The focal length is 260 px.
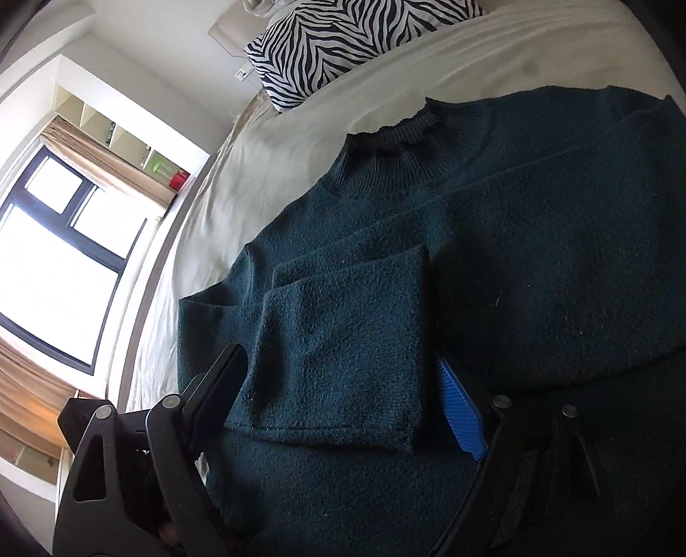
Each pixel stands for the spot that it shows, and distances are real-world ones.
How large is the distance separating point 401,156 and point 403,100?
0.13m

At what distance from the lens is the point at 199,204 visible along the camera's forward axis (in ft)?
2.43

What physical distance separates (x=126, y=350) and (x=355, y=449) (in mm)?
1614

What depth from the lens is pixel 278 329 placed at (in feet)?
0.66

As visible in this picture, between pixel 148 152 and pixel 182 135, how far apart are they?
0.76m

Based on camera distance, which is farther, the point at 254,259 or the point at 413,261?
the point at 254,259

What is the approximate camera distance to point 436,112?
0.20 m

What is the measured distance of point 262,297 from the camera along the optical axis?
0.26 meters

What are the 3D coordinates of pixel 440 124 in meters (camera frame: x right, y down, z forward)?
(0.096, -0.135, 0.198)

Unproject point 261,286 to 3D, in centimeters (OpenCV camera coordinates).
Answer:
(-7.6, 1.3, 26.9)

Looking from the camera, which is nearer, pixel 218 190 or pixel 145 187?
pixel 218 190

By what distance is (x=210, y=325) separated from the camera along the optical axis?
28.8 centimetres

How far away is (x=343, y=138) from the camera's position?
0.32m

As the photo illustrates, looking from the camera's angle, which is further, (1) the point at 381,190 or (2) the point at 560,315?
(1) the point at 381,190

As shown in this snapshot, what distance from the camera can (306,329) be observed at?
0.18m

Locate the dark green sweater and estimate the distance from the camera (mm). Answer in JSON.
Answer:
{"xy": [535, 256], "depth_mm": 110}

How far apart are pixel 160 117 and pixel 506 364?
98.00 inches

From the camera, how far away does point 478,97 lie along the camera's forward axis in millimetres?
193
